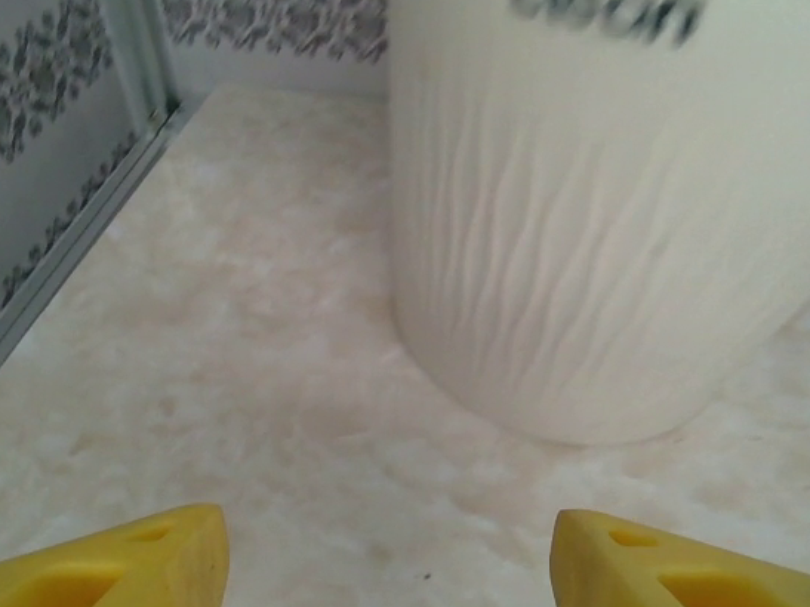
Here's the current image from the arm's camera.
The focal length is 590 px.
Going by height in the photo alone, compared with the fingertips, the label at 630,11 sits higher.
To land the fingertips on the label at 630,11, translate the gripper 6.3 centimetres right, 7.9 centimetres up and 10.3 centimetres forward.
